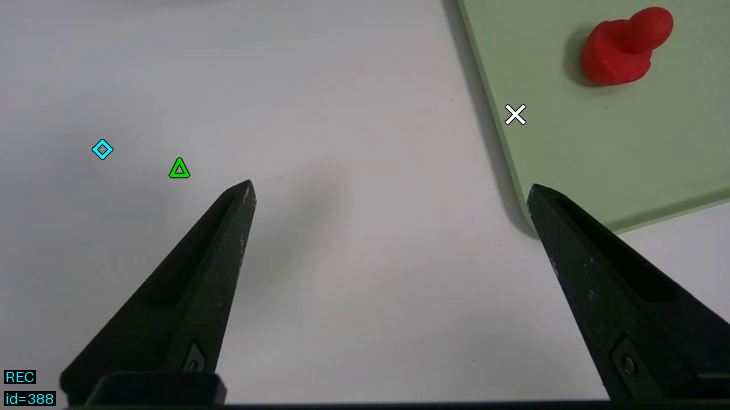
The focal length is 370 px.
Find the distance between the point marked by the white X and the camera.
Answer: About 25.4 centimetres from the camera.
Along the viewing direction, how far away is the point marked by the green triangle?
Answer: Somewhere near 23.3 centimetres.
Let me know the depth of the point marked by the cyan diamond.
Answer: That's 23.1 centimetres.
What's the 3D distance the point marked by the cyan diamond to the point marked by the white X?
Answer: About 27.3 centimetres, straight-line.
